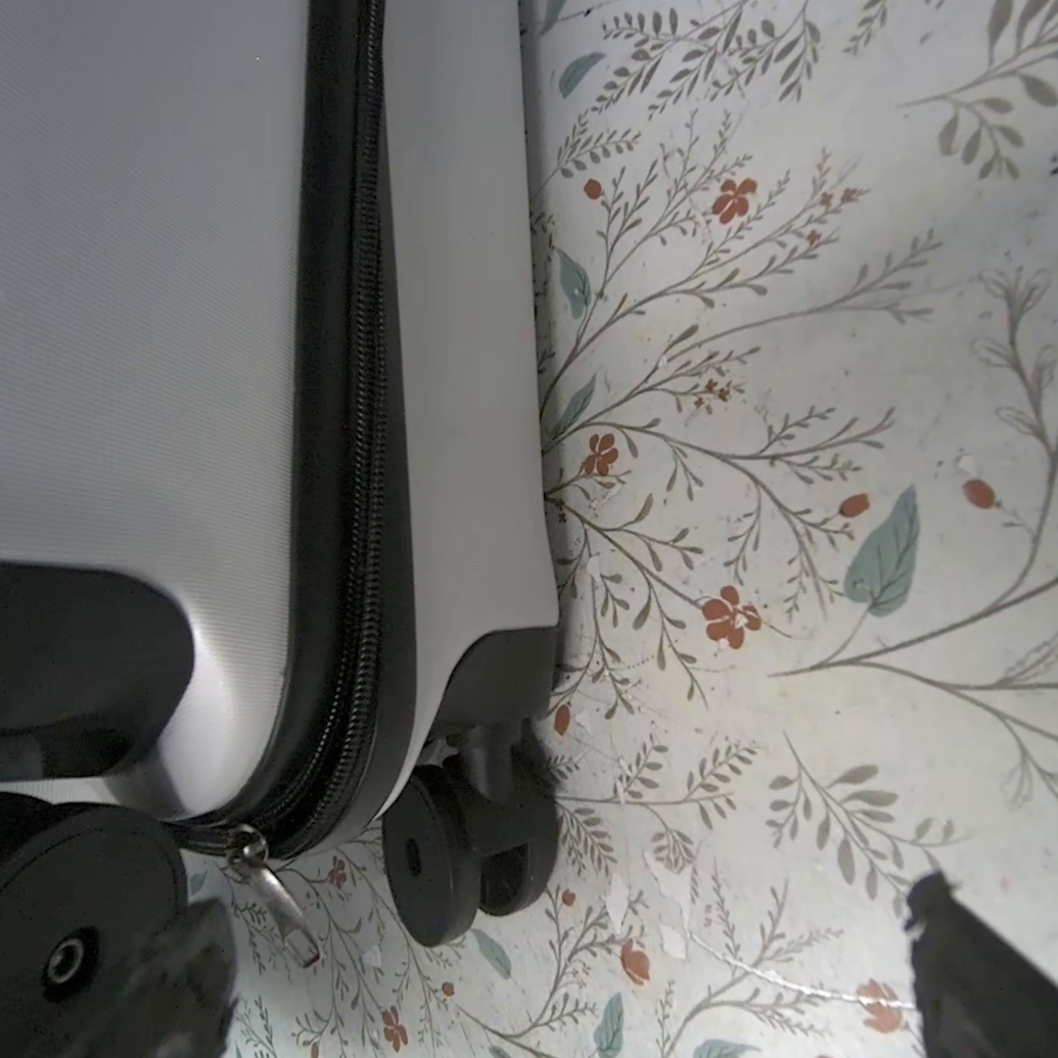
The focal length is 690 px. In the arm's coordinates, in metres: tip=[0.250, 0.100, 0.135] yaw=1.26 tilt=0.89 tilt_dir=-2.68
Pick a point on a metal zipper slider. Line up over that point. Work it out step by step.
Metal zipper slider: at (248, 846)
Going straight down, the gripper lands at: (866, 787)
Error right in the image ≈ -0.123 m
Error up in the image ≈ -0.012 m
Image right, in the arm's axes = (cos(yaw), sin(yaw)) = (cos(1.26), sin(1.26)) = (0.306, 0.952)
Image up, in the arm's axes = (-sin(yaw), cos(yaw)) = (-0.952, 0.306)
Move = error right × image right + error up × image up = -0.123 × (0.306, 0.952) + (-0.012) × (-0.952, 0.306) = (-0.026, -0.121) m
Target = tip + move = (0.250, 0.100) + (-0.026, -0.121) = (0.224, -0.021) m
Distance to move = √((-0.026)² + (-0.121)²) = 0.124 m
Lined up before the move (within 0.02 m)? 0.124 ≥ 0.02, so no
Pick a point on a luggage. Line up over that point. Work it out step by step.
Luggage: at (112, 505)
Going straight down, the gripper lands at: (866, 787)
Error right in the image ≈ -0.094 m
Error up in the image ≈ 0.063 m
Image right, in the arm's axes = (cos(yaw), sin(yaw)) = (cos(1.26), sin(1.26)) = (0.306, 0.952)
Image up, in the arm's axes = (-sin(yaw), cos(yaw)) = (-0.952, 0.306)
Move = error right × image right + error up × image up = -0.094 × (0.306, 0.952) + 0.063 × (-0.952, 0.306) = (-0.089, -0.070) m
Target = tip + move = (0.250, 0.100) + (-0.089, -0.070) = (0.161, 0.030) m
Distance to move = √((-0.089)² + (-0.070)²) = 0.113 m
Lined up before the move (within 0.02 m)? 0.113 ≥ 0.02, so no
